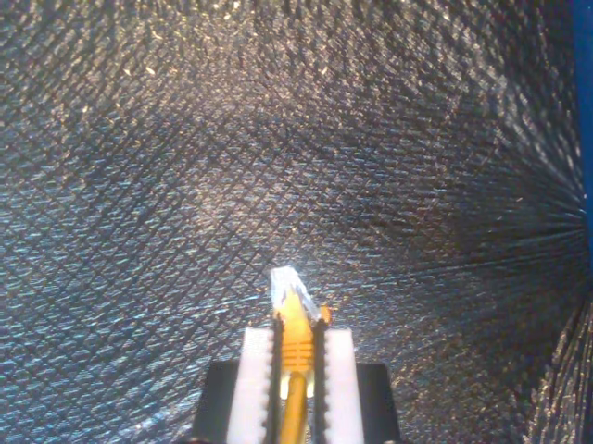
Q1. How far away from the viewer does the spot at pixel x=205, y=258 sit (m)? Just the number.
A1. 0.328

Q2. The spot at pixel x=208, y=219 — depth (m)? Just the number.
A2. 0.329

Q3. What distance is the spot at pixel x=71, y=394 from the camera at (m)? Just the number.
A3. 0.309

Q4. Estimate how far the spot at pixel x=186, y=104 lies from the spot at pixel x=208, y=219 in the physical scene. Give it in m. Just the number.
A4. 0.068

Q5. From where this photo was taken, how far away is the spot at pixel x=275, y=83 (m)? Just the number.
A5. 0.338

